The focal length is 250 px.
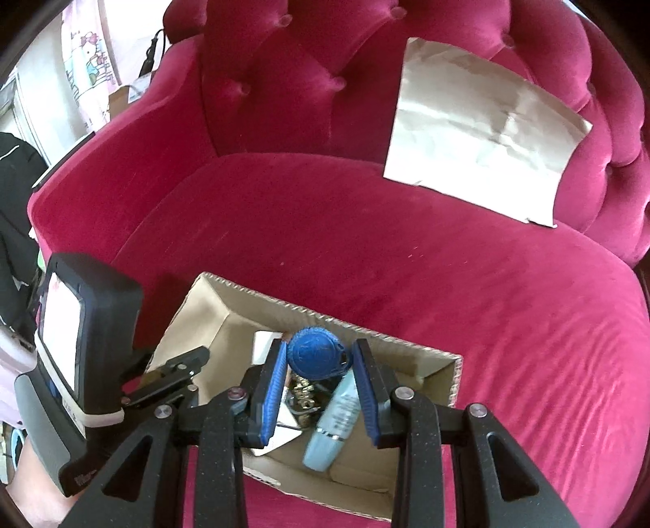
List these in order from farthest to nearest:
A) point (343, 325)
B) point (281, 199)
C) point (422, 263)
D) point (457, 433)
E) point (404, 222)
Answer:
1. point (281, 199)
2. point (404, 222)
3. point (422, 263)
4. point (343, 325)
5. point (457, 433)

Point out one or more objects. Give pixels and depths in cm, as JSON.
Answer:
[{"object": "blue bottle", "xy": [332, 426], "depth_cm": 16.5}, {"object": "round blue pouch", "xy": [314, 353], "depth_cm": 12.2}, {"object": "box", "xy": [454, 365], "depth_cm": 14.5}]

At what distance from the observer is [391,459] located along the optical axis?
0.532 feet

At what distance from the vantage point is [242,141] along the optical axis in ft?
1.473

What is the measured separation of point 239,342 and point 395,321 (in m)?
0.153

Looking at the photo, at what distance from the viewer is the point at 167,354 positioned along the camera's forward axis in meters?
0.171

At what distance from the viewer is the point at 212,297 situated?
214 millimetres

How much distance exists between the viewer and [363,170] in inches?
14.52

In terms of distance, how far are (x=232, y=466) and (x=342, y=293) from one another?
0.704 ft

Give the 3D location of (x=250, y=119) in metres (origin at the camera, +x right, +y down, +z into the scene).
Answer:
(-0.142, -0.318, 0.408)

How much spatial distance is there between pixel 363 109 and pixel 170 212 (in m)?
0.368

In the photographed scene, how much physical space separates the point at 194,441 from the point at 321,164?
412 mm

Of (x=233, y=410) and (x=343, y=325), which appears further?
(x=343, y=325)

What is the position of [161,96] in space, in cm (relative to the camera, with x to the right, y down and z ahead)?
(-31.3, -35.8, 30.9)

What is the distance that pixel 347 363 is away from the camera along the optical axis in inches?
4.69

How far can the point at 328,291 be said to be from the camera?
0.839ft

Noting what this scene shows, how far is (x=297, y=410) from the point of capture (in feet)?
0.600

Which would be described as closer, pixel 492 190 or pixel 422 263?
pixel 422 263
